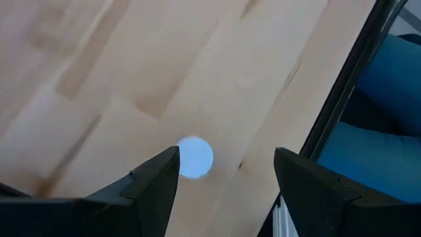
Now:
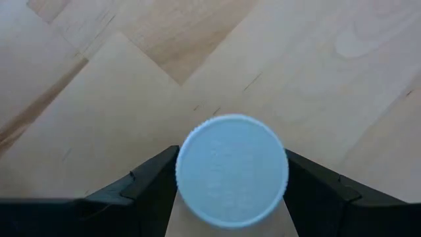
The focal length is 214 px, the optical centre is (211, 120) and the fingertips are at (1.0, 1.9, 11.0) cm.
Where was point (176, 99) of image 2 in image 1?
[158, 127]
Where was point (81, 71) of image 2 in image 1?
[99, 124]
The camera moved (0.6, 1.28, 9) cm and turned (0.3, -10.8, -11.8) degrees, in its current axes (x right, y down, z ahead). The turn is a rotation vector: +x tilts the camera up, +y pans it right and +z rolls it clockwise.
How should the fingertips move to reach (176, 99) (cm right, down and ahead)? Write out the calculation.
Same point in image 1: (158, 127)
Lens distortion: small
Corrected for the turn = (158, 127) rotated by (-0.3, 10.8, 11.8) degrees = (199, 121)
Disparity in x = 199 - 176 = 23 px
Pixels from centre = 199 - 211 = -12 px
Depth = (focal length × move right - pixels from centre × move ahead) / disparity = (214 × 0.6 - (-12) × 9) / 23 = (128.4 - (-108)) / 23 = 236.4 / 23 = 10.3 cm
Right of the camera = (x - centre x) × depth / focal length = (176 - 211) × 10.3 / 214 = -1.7 cm
Down from the camera = (y - centre y) × depth / focal length = (99 - 120) × 10.3 / 214 = -1.0 cm
Offset = (right, down, depth) - fingertips = (-1.7, -1.0, 10.3) - (1.0, 1.9, 11.0) = (-2.7, -2.9, -0.7) cm
Would the fingertips close on that exact spot? no
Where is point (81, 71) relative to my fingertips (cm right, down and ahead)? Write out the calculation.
Same point in image 1: (99, 124)
Lens distortion: small
Corrected for the turn = (99, 124) rotated by (-0.3, 10.8, 11.8) degrees = (147, 107)
Disparity in x = 147 - 81 = 66 px
Pixels from centre = 147 - 211 = -64 px
Depth = (focal length × move right - pixels from centre × move ahead) / disparity = (214 × 0.6 - (-64) × 9) / 66 = (128.4 - (-576)) / 66 = 704.4 / 66 = 10.7 cm
Right of the camera = (x - centre x) × depth / focal length = (81 - 211) × 10.7 / 214 = -6.5 cm
Down from the camera = (y - centre y) × depth / focal length = (71 - 120) × 10.7 / 214 = -2.4 cm
Offset = (right, down, depth) - fingertips = (-6.5, -2.4, 10.7) - (1.0, 1.9, 11.0) = (-7.5, -4.3, -0.3) cm
Would the fingertips close on that exact spot? no
